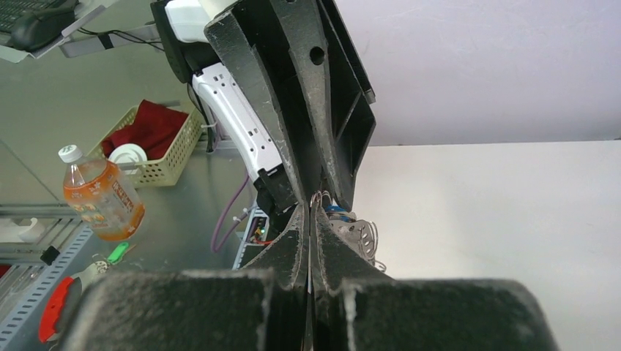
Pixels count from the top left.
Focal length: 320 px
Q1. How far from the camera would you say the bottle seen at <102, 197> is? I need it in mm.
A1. 557 millimetres.

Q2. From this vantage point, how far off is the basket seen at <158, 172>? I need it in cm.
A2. 70.9 centimetres.

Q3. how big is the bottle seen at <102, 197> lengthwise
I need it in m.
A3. 0.196 metres.

